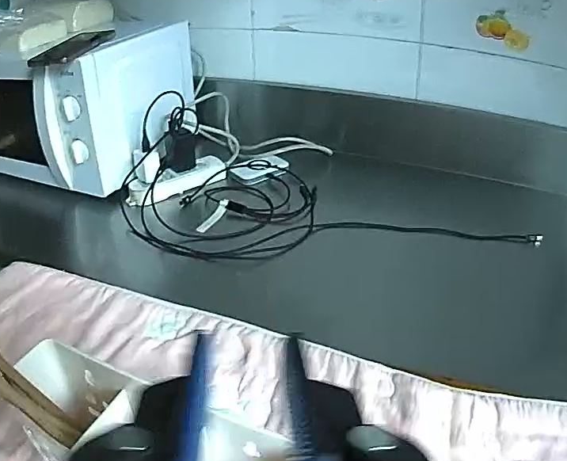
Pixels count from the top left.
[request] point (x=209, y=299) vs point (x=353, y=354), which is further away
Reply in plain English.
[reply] Point (x=209, y=299) is deeper.
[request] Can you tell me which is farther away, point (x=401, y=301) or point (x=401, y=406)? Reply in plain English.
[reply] It would be point (x=401, y=301).
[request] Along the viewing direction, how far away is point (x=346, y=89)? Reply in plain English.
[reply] 90.8 cm from the camera.
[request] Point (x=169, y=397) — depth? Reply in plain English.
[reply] Looks like 9.4 cm.
